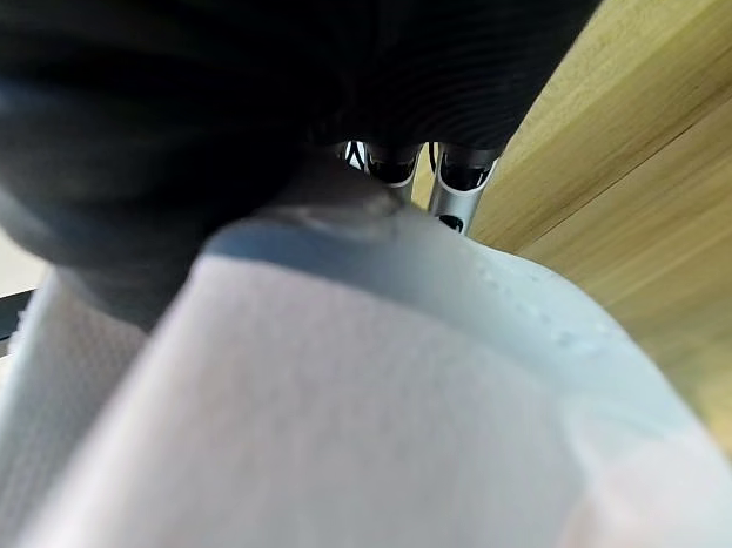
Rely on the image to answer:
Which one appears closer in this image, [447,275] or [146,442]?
[146,442]

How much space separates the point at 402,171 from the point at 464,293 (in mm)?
52

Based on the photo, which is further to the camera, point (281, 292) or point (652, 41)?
point (652, 41)

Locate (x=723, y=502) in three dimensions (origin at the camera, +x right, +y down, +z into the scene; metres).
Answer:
(0.068, 0.044, 0.066)

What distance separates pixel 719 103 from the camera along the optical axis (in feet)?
0.41

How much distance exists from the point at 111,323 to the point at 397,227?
50 millimetres

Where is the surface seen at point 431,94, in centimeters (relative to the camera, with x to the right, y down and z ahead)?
(1.1, -3.1, 6.2)

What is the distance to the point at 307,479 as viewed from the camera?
0.135 ft

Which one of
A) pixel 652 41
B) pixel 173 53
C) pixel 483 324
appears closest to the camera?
pixel 173 53

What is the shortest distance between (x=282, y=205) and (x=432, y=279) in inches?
1.16

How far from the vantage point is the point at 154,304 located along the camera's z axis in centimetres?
5.4

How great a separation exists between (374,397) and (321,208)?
3.4 cm

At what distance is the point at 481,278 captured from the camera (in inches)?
2.75

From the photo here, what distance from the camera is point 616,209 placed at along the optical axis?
0.15m

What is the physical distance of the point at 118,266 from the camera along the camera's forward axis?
49 millimetres

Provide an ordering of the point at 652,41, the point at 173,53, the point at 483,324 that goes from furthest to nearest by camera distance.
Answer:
the point at 652,41, the point at 483,324, the point at 173,53

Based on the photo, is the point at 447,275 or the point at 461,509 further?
the point at 447,275

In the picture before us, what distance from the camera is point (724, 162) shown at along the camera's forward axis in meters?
0.13

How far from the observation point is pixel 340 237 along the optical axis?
6.2 centimetres

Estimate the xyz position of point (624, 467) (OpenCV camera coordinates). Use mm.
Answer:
(37, 28, 51)

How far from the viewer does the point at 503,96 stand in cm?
6.6

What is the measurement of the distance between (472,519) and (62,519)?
0.163ft

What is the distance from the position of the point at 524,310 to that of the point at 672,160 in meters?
0.12
